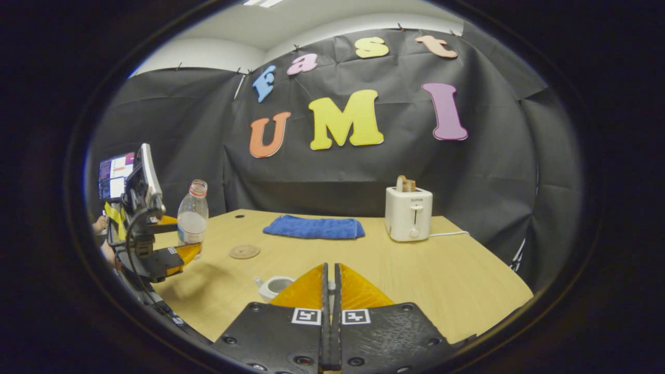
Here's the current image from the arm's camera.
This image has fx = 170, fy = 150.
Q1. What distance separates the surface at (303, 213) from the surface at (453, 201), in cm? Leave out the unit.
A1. 69.9

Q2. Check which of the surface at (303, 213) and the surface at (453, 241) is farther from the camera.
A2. surface at (303, 213)

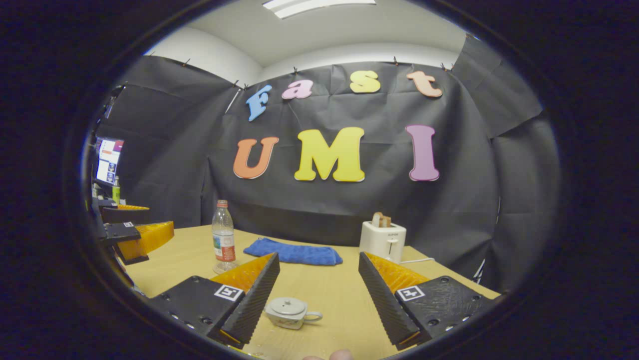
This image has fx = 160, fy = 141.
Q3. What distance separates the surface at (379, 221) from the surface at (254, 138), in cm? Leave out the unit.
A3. 90.9

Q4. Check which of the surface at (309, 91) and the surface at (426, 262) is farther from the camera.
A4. surface at (309, 91)

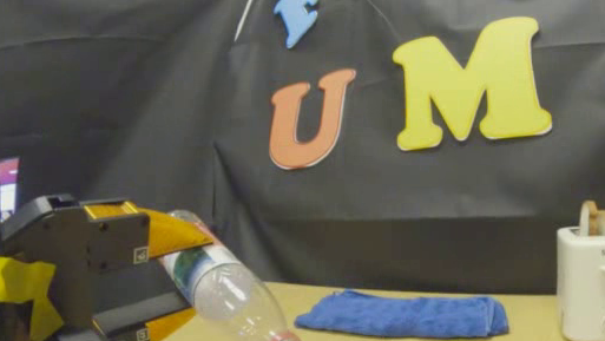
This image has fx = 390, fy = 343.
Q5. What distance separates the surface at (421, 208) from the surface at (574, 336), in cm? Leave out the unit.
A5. 44.7

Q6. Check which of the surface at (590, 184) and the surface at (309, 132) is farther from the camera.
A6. surface at (309, 132)

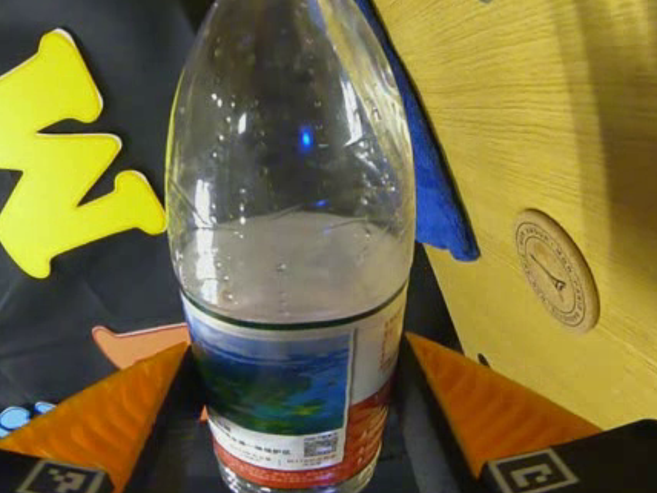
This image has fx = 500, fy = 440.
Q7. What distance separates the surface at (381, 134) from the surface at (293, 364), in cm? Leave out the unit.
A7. 6.1

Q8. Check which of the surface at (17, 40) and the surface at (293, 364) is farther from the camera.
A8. surface at (17, 40)

